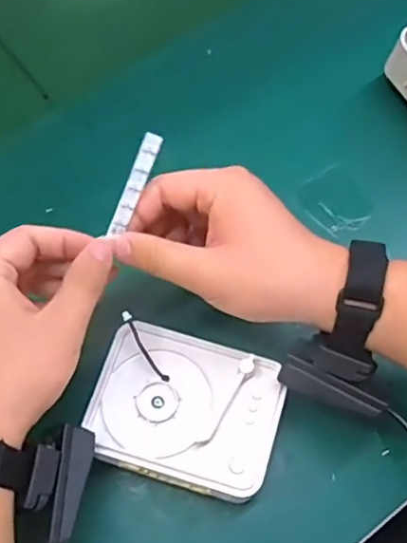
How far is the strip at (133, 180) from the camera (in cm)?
35.3
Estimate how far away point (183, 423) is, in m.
0.38
